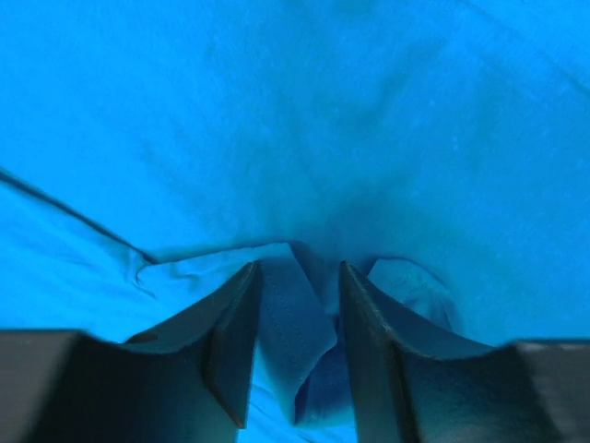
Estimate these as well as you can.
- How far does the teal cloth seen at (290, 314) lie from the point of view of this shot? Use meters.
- Approximately 0.156 meters
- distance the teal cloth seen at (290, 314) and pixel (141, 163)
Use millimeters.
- Approximately 92 millimeters
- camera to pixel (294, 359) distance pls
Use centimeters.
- Approximately 15.3 centimeters
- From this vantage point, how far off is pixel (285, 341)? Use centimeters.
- Approximately 15.4 centimeters
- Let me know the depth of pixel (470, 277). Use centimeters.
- Approximately 14.9 centimeters
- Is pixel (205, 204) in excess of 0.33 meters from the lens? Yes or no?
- No
